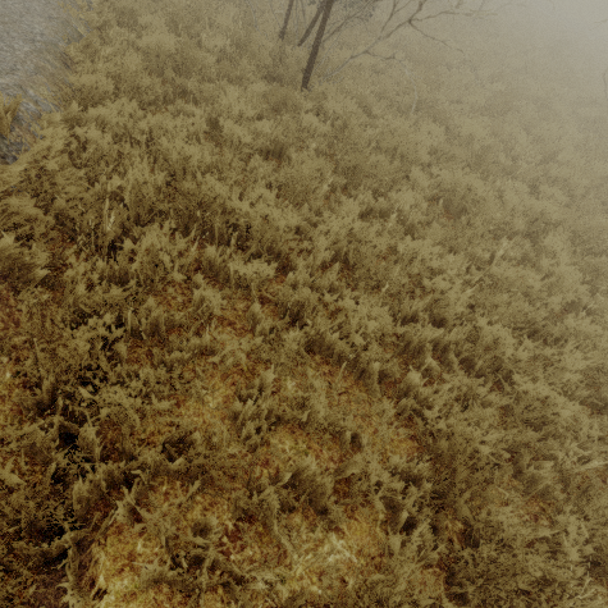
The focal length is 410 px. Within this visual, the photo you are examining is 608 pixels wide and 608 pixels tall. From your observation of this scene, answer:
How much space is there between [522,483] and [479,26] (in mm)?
19993

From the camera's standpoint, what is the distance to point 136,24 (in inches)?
287

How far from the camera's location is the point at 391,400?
392 centimetres

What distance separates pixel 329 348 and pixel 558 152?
7.93 meters

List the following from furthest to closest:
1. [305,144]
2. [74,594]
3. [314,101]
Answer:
[314,101]
[305,144]
[74,594]

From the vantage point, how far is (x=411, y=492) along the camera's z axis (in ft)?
10.6

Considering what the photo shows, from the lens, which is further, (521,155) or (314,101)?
(521,155)

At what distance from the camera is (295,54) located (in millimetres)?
7852

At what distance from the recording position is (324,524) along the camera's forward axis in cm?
289

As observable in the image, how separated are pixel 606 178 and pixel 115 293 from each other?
10.1m

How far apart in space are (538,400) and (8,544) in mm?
4415

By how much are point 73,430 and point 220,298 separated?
1508 millimetres

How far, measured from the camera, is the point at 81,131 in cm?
420

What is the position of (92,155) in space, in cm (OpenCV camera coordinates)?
(-238, -167, 439)

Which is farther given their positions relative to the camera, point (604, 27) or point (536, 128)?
point (604, 27)

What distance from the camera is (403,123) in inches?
271

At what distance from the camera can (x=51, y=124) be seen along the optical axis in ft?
14.3

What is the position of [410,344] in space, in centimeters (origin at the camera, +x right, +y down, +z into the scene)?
(105, 40, 421)

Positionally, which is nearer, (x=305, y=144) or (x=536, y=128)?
(x=305, y=144)

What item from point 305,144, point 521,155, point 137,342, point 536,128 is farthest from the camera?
point 536,128

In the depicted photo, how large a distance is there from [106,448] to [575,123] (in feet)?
44.4

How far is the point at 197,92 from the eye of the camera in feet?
20.4

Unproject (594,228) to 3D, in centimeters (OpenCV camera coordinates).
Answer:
(443, -117, 659)
